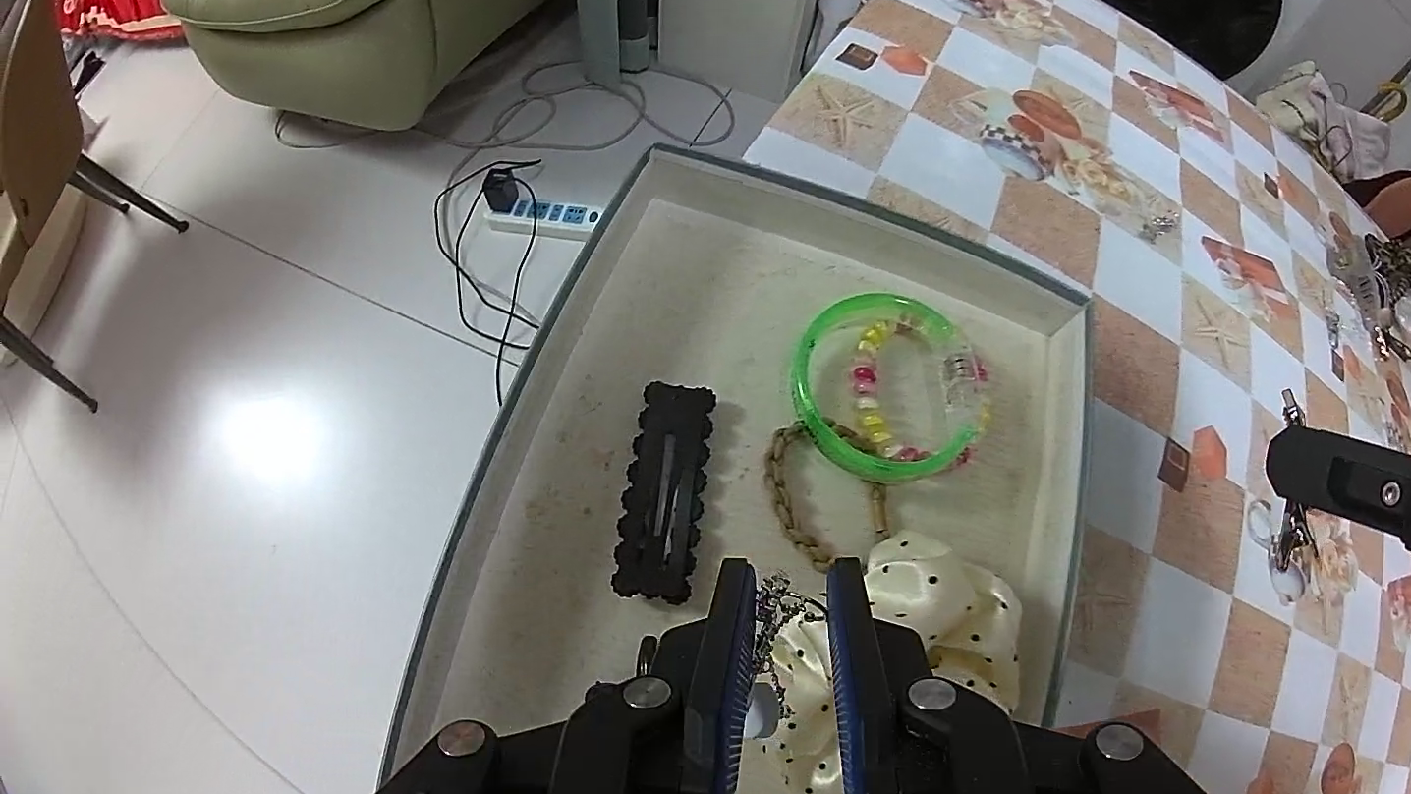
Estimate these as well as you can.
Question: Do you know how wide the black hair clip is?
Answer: Around 2.7 cm

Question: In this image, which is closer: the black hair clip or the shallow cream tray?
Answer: The black hair clip

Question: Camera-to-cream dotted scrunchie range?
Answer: Around 16.2 cm

